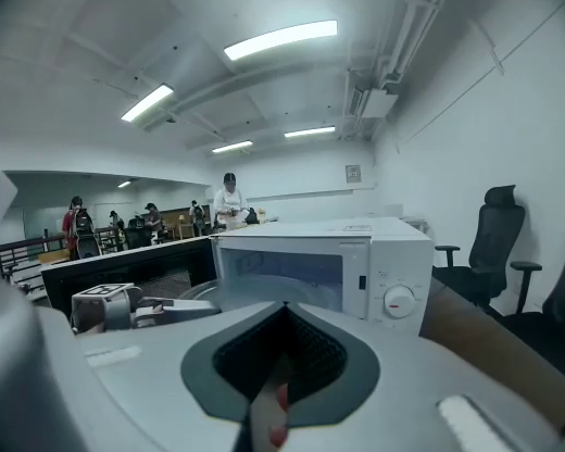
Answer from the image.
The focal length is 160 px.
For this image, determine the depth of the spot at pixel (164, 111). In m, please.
2.67

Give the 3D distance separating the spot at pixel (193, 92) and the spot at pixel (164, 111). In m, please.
0.81

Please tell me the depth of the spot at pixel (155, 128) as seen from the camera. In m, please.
3.29

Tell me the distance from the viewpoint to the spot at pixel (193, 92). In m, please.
2.50

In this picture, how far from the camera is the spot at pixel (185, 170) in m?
4.80

